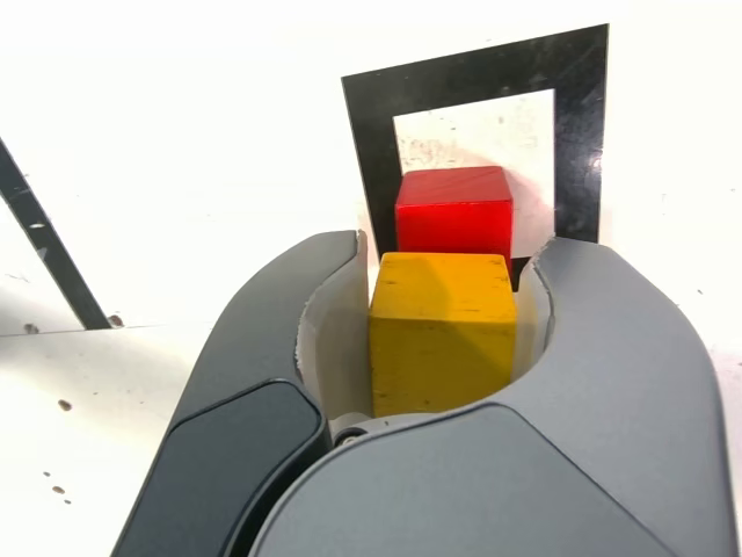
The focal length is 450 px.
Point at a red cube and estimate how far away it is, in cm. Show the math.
Location: (452, 209)
Opposite edges: (395, 217), (511, 217)
Size in the image = 511 − 395 = 116 px
Real size ≈ 4.0 cm
Distance = focal length × real size ÷ size in the image = 450 × 4.0 ÷ 116 = 15.5 cm
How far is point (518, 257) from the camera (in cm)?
20.4
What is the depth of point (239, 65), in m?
0.182
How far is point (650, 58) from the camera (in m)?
0.158
